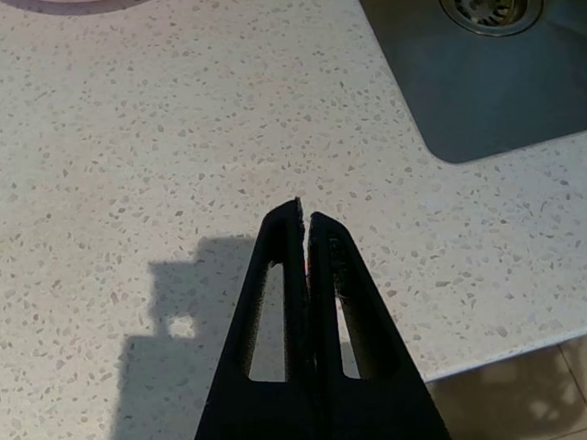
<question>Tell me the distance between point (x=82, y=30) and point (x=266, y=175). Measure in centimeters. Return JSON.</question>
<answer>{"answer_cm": 14.7}</answer>
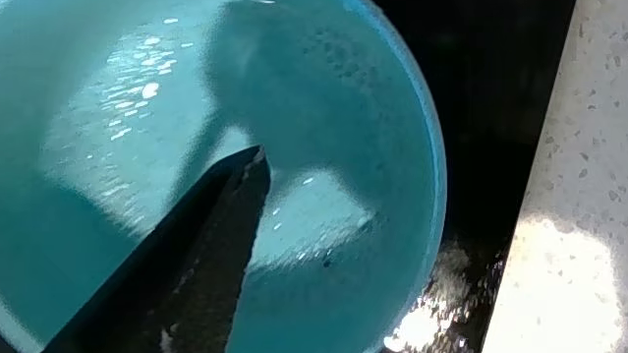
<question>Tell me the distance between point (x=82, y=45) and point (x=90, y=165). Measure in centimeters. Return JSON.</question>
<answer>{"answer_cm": 3.3}</answer>
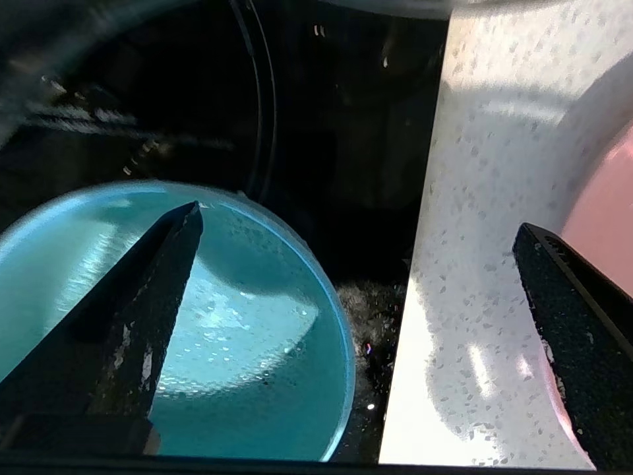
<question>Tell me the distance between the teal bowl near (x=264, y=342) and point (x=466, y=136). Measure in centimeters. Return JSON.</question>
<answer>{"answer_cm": 11.4}</answer>
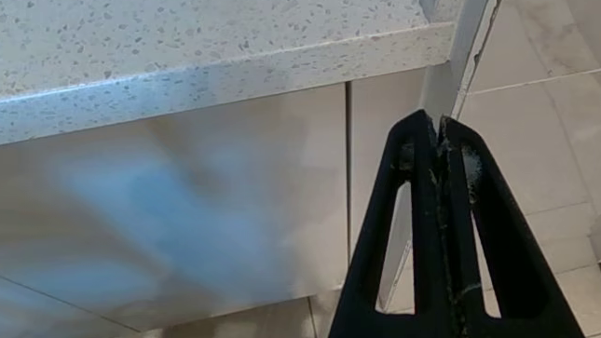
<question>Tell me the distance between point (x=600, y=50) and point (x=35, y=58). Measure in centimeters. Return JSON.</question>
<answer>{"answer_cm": 28.9}</answer>
